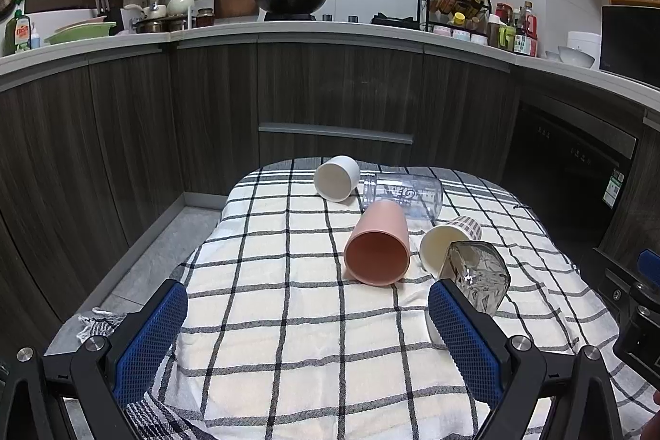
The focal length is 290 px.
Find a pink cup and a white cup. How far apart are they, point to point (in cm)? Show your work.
Pink cup: pixel (376, 254), depth ~ 34.0 cm
White cup: pixel (336, 178), depth ~ 48.2 cm
Offset in the image plane ~ 10.5 cm
Depth offset = 48.2 - 34.0 = 14.2 cm
Total distance = sqrt(offset in the image plane**2 + depth offset**2) = sqrt(10.5**2 + 14.2**2) = 17.7 cm
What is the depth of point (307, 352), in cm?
24.7
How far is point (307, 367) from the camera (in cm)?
23.2
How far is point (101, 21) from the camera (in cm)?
86.4
